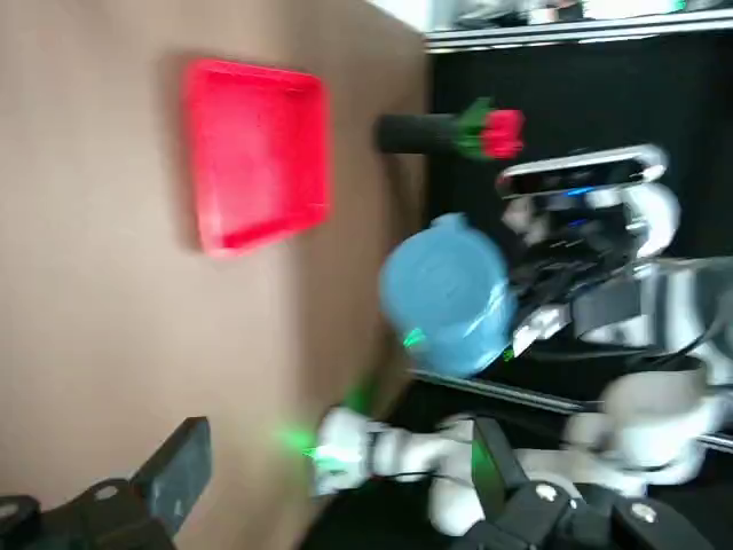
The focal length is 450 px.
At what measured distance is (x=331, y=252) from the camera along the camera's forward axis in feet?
3.277

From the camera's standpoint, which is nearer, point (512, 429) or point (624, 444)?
point (624, 444)

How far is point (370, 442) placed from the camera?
1.068 m

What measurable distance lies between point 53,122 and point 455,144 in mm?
796

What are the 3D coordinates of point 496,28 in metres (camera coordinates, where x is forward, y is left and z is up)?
(1.265, -0.367, 0.727)

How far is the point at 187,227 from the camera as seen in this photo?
61.0 centimetres

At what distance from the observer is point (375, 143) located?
3.670ft

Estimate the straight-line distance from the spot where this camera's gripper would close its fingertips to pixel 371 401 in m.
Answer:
1.238

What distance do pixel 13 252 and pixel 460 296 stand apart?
0.421 metres

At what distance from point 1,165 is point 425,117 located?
845 mm

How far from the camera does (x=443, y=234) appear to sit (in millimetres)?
333

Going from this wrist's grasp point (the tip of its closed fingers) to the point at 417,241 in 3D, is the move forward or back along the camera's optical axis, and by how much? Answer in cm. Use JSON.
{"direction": "forward", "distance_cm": 18.6}

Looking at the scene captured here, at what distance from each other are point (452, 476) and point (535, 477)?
19.6 centimetres

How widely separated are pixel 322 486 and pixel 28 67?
3.263 feet

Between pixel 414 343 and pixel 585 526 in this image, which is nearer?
pixel 585 526

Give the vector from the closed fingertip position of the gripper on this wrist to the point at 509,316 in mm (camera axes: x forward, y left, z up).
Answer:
(173, -112, 24)

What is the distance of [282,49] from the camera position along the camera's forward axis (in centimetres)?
74.3

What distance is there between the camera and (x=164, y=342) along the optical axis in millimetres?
601

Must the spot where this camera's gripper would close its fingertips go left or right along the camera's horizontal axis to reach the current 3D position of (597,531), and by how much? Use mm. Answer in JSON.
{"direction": "right", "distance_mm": 56}

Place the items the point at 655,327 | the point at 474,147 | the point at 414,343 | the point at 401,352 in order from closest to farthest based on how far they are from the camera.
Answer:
the point at 414,343
the point at 655,327
the point at 474,147
the point at 401,352

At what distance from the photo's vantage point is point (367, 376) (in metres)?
1.286

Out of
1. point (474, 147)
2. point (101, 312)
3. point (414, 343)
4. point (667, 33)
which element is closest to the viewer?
point (414, 343)

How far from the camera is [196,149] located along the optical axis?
60.1 centimetres

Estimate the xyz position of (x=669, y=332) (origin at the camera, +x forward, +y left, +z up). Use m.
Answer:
(0.395, -0.270, -0.046)

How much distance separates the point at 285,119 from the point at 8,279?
1.609 ft

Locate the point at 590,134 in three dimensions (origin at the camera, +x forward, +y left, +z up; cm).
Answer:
(123.7, -62.2, 41.1)

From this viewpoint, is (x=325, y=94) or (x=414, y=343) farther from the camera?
(x=325, y=94)
